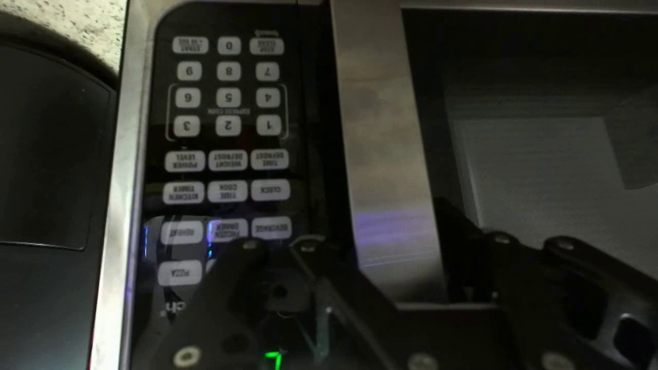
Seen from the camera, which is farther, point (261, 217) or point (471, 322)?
point (261, 217)

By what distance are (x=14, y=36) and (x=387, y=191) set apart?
0.308 metres

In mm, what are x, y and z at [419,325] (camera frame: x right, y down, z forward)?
(19, 29, 80)

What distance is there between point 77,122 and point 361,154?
24.9cm

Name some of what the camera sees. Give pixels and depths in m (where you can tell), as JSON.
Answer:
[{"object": "wide silver handle", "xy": [377, 102], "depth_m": 0.149}, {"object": "microwave door", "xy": [535, 153]}, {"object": "black button panel", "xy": [229, 139], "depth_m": 0.175}]

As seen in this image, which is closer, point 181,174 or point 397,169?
point 397,169

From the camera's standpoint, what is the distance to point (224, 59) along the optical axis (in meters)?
0.190

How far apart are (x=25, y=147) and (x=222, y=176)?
17.5cm

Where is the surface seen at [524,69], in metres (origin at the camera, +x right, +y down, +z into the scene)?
(0.112, -0.068, 0.219)

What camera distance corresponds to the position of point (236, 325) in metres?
0.087

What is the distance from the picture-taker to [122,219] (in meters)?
0.160

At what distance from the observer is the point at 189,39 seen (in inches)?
7.51

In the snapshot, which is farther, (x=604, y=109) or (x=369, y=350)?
(x=604, y=109)

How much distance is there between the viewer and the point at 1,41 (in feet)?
0.847

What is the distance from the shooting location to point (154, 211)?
0.161m

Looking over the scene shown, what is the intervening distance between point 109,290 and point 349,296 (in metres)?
0.111

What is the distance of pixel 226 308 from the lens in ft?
0.301

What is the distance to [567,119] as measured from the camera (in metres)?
0.220
